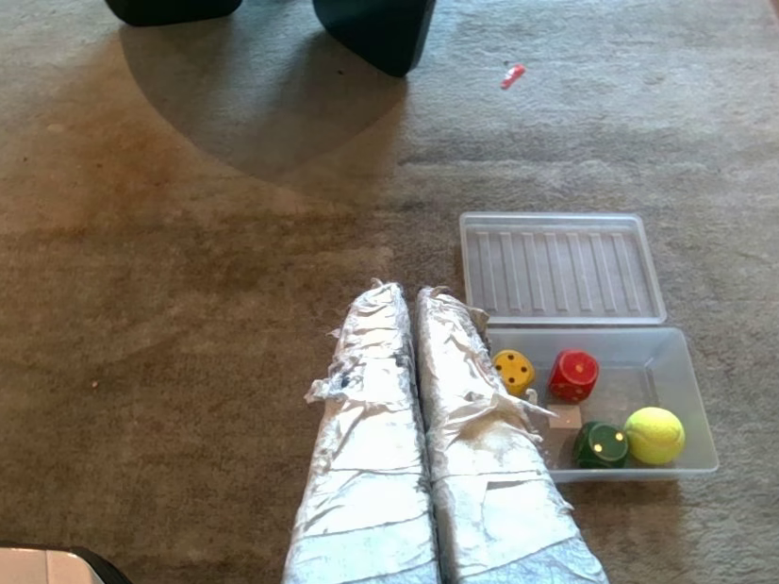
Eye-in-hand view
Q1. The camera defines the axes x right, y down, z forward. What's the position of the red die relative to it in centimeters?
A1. (27.1, 3.1, 74.9)

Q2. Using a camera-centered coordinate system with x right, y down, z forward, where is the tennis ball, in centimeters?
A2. (35.1, 9.9, 71.1)

